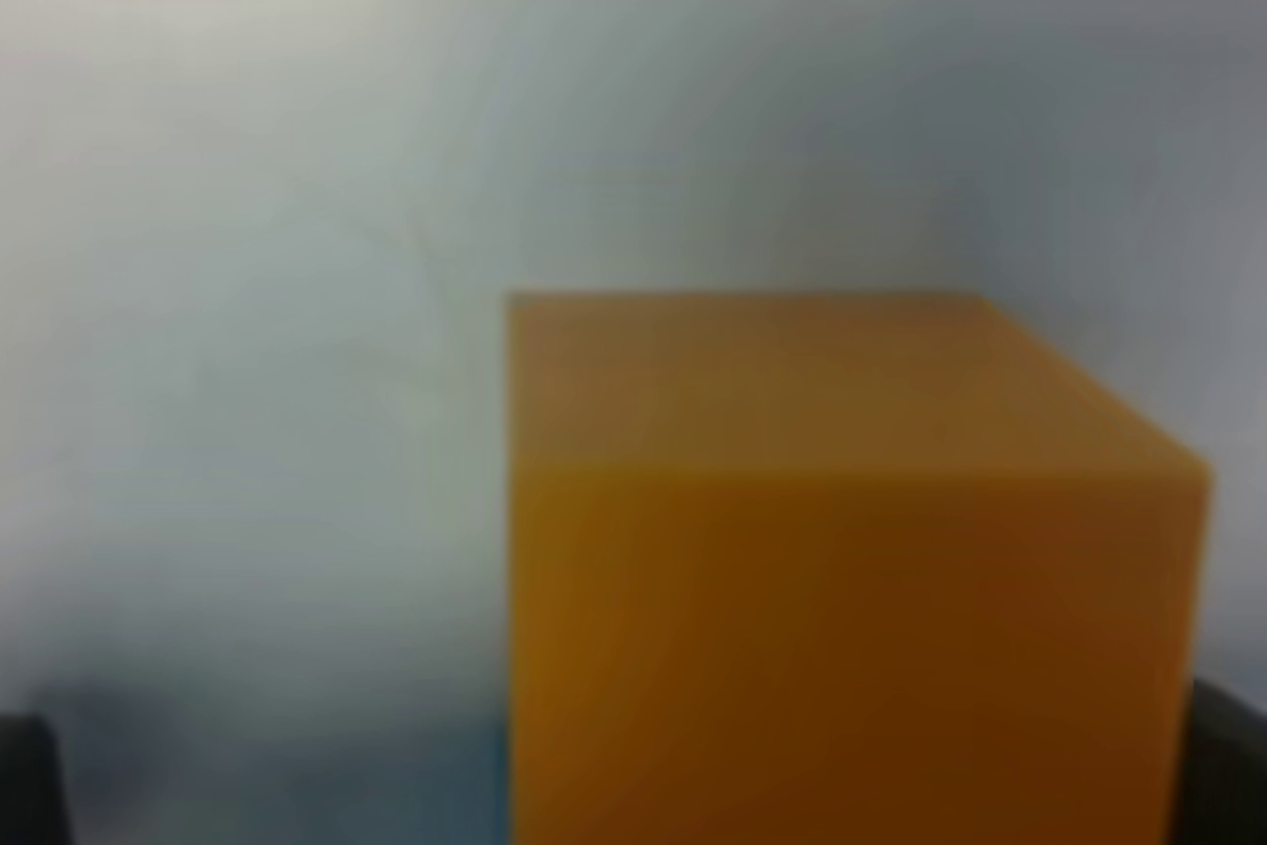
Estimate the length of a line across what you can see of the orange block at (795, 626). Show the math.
True span ≈ 4.3 cm
Endpoints: (512, 626), (1190, 626)
Span in pixels = 1190 - 512 = 678 px
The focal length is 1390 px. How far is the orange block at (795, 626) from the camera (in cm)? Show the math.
Depth = focal length × true span / span in pixels = 1390 × 4.3 / 678 = 8.8 cm
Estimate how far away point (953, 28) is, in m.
0.113
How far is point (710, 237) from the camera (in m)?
0.116
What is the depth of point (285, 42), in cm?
10.8
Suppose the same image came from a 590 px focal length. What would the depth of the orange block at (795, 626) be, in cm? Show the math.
Depth = focal length × true span / span in pixels = 590 × 4.3 / 678 = 3.7 cm
